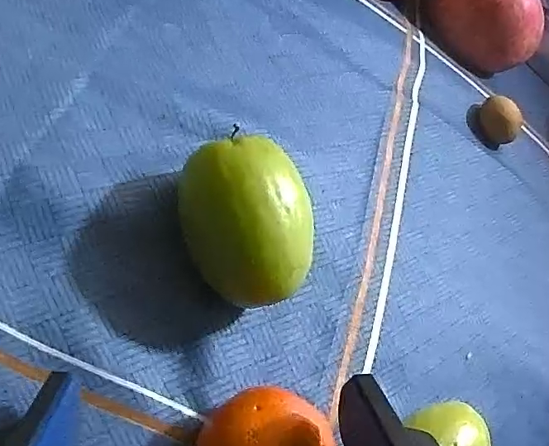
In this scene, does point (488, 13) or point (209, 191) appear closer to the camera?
point (209, 191)

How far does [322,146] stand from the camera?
0.653 feet

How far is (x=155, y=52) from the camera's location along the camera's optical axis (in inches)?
6.94

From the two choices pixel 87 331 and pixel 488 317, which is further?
pixel 488 317

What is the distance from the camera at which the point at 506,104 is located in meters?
0.251

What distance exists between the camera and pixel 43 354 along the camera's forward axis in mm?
122

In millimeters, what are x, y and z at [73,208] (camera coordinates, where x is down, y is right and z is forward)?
(-5, -59, 141)

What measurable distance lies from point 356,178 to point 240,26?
0.260 feet

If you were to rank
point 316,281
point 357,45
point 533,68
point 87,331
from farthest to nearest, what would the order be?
point 533,68 → point 357,45 → point 316,281 → point 87,331

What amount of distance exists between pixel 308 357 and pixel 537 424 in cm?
13.6

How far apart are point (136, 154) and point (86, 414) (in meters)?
0.082

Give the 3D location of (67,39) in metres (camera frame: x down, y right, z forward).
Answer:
(-0.066, -0.071, 0.160)

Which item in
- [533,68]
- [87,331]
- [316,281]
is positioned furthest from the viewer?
[533,68]

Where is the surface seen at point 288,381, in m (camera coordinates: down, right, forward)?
(0.050, 0.005, 0.156)

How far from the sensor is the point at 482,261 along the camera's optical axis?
22.3 centimetres

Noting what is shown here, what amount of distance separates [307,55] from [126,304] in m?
0.135

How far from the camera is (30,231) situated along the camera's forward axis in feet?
0.433

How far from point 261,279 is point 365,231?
0.228ft

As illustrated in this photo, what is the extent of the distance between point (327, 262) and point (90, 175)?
8.6 centimetres

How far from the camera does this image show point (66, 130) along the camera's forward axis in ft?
0.486

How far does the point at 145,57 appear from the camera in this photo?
0.173m

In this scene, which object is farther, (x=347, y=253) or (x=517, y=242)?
(x=517, y=242)

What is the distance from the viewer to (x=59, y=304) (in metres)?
0.129
